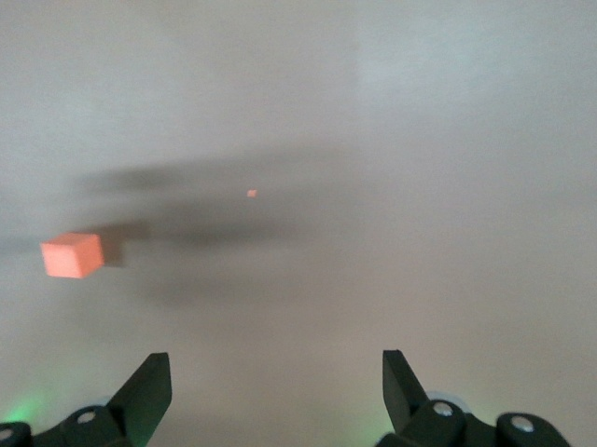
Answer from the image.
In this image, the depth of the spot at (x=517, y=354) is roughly 0.609 meters.
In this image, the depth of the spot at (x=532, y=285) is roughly 0.568 meters.
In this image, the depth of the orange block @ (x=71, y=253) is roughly 0.592 meters.
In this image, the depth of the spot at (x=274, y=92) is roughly 0.533 meters.
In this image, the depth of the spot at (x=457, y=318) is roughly 0.604 meters.
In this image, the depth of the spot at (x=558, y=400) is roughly 0.626 meters.
